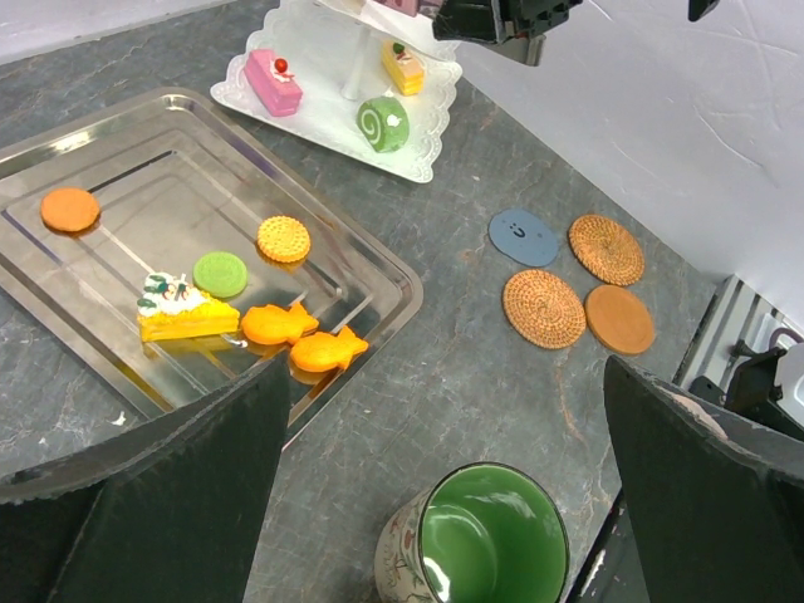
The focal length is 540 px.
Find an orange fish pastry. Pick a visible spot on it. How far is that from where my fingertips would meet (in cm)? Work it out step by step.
Where the fingertips would meet: pixel (445, 371), depth ≈ 14.9 cm
Orange fish pastry: pixel (275, 325), depth ≈ 45.3 cm
Ahead = object depth − fingertip depth = 45.3 − 14.9 = 30.4 cm
Right of the fingertips ≈ -14.5 cm
Down from the fingertips ≈ 0.1 cm
Straight-line distance = √(ahead² + right² + down²) = √(30.4² + (-14.5)² + 0.1²) = 33.7 cm
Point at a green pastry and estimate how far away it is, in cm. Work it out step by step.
Pixel: (382, 113)
Opposite edges: (372, 99), (397, 149)
Size in the image = √((397 − 372)² + (149 − 99)²) = 56 px
True size ≈ 5.9 cm
Depth = focal length × true size / size in the image = 540 × 5.9 / 56 = 56.9 cm
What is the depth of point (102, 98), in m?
0.527
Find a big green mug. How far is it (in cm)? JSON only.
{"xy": [475, 543], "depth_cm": 42.3}
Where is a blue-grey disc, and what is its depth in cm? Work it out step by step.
Pixel: (523, 238)
Opposite edges: (492, 218), (554, 255)
Size in the image = √((554 − 492)² + (255 − 218)²) = 72 px
True size ≈ 8.6 cm
Depth = focal length × true size / size in the image = 540 × 8.6 / 72 = 64.5 cm
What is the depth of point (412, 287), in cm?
53.6
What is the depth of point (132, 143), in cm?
51.1
